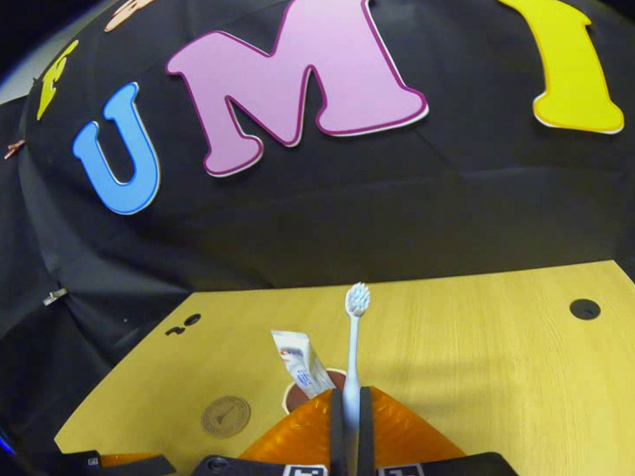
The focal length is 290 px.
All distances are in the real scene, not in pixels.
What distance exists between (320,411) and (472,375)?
10.28 inches

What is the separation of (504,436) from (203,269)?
2.266 feet

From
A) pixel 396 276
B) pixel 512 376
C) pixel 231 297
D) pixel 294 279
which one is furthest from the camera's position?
pixel 231 297

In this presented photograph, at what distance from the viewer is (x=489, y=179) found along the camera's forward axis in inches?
13.00

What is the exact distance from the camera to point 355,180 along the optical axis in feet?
1.320

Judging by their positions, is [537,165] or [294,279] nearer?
[537,165]

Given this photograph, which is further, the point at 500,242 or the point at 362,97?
the point at 500,242

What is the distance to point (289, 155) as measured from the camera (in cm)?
40.8

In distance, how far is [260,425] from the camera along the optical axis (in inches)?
11.41

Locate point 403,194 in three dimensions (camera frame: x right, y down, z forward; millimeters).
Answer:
(123, -75, 392)

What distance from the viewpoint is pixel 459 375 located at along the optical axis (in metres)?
0.268

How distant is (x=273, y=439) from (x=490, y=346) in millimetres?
331

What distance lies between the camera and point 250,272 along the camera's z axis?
0.609m

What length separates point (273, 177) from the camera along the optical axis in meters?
0.439

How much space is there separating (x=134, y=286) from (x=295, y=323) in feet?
1.971

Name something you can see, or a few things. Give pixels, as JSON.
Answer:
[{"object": "toothbrush", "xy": [354, 344]}, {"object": "cup", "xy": [293, 397]}]

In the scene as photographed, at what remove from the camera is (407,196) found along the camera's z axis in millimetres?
391

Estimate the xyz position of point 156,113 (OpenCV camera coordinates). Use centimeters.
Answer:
(-30.8, -27.5, 41.6)
